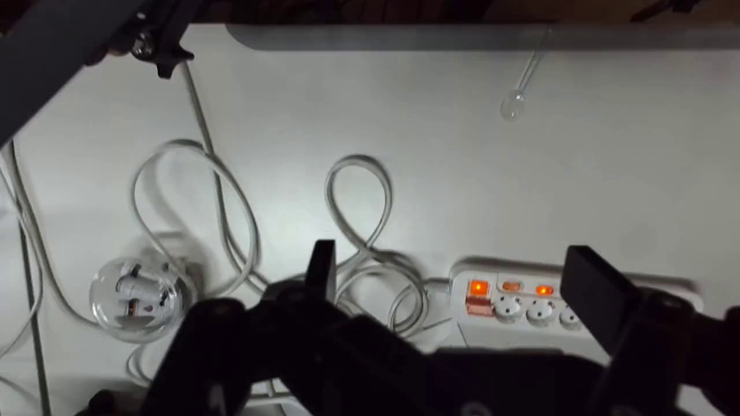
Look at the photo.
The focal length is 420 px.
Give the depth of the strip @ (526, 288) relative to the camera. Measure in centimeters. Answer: 54.6 cm or so.
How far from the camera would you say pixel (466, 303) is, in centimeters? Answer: I'd say 55.0 cm.
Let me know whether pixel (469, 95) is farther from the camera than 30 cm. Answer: yes
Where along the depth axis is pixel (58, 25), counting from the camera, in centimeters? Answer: Depth: 22.7 cm.
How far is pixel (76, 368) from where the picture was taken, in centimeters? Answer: It's 66.5 cm away.
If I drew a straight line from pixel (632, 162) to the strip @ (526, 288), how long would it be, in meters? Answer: Somewhere around 0.211 m.
